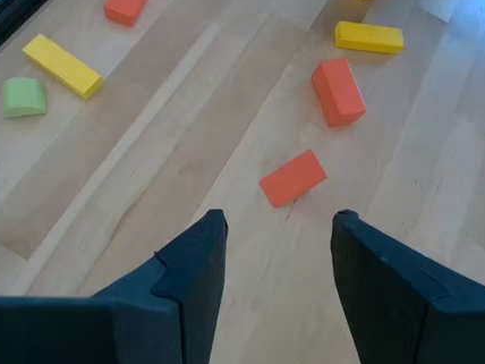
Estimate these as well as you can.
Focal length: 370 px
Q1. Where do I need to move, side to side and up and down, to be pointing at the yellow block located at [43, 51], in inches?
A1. left by 7.6, up by 1.6

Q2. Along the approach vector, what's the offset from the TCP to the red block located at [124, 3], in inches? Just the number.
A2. 11.9

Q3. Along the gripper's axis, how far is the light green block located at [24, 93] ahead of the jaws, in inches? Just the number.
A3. 8.8

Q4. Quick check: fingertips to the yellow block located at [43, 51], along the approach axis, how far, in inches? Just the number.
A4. 10.0

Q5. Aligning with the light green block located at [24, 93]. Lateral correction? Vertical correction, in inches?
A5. left by 7.9, up by 0.3

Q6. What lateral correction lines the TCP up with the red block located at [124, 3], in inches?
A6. left by 5.1

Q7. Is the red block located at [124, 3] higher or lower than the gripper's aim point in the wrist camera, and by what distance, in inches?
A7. up by 3.3

